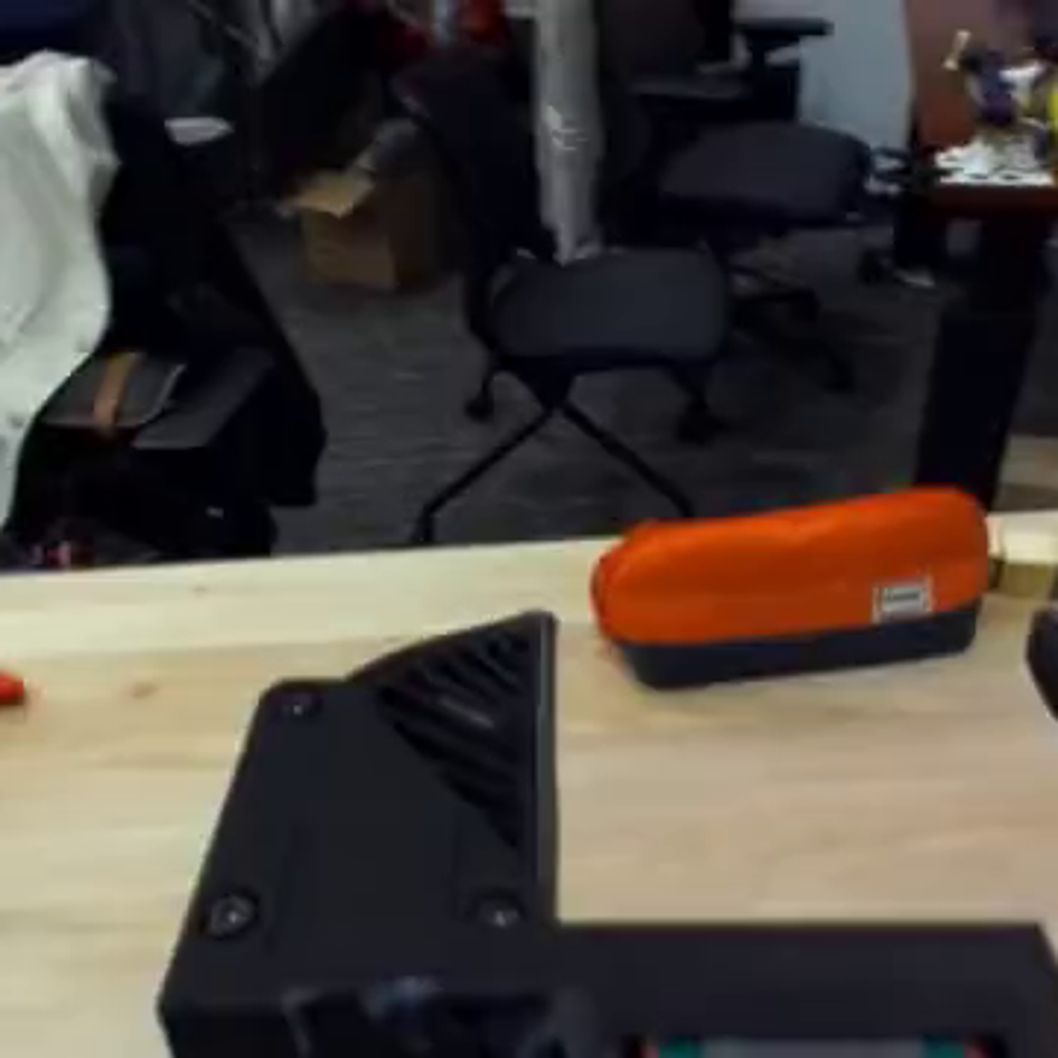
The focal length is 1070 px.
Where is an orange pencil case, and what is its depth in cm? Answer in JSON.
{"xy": [836, 586], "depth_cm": 60.7}
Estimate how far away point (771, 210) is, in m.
2.01
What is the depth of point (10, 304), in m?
1.20
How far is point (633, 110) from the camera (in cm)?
201.4
